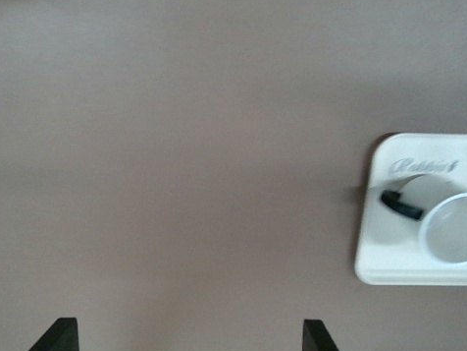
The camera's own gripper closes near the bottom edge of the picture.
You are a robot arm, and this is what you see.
**Measured only along the gripper's pointing direction, how far away from the fingertips is the black handle @ (390, 199)?
a. 479 millimeters
b. 752 millimeters
c. 305 millimeters**
c

**The gripper must shift which way to line up with the black handle @ (390, 199), left or right?
a. right
b. left**
a

**Going by the picture from the wrist, should the gripper shift up or shift down to point at the black handle @ (390, 199)?
a. down
b. up**
b

